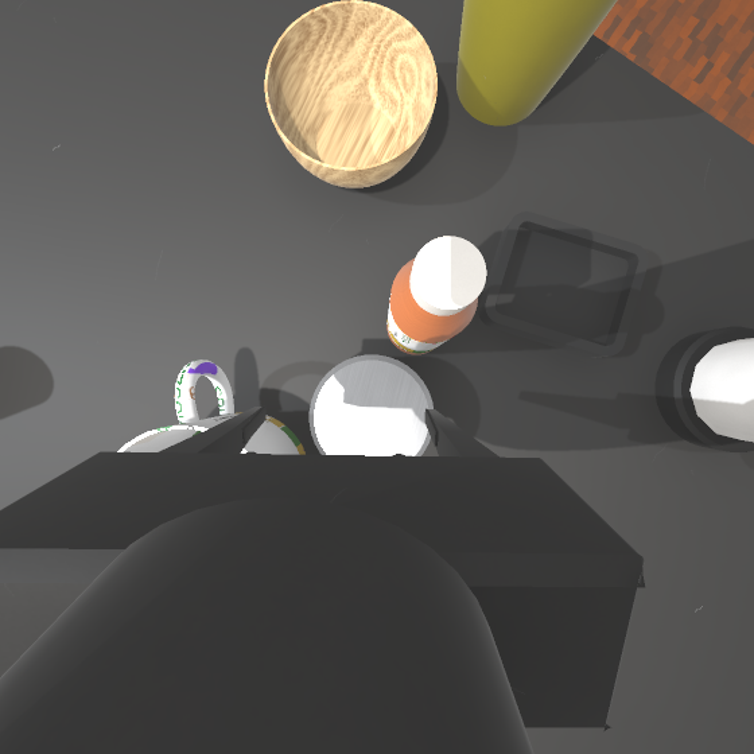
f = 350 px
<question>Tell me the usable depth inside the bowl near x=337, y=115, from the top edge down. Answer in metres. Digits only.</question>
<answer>0.05</answer>
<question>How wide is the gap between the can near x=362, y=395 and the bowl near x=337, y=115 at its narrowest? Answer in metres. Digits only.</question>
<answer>0.11</answer>
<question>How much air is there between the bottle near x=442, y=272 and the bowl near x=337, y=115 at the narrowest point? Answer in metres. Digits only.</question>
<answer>0.07</answer>
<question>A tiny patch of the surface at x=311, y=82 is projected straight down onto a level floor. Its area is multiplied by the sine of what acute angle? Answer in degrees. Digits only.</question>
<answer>29</answer>
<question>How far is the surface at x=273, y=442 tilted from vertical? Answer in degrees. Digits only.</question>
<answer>0</answer>
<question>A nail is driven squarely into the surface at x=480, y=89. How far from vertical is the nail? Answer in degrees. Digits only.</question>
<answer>82</answer>
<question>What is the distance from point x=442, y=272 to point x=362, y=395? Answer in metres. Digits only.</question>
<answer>0.11</answer>
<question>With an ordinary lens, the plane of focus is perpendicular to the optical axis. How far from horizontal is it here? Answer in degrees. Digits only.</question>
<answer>1</answer>
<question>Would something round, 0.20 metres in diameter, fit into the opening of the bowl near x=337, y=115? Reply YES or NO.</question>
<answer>NO</answer>
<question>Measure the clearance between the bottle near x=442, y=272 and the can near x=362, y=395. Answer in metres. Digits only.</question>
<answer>0.01</answer>
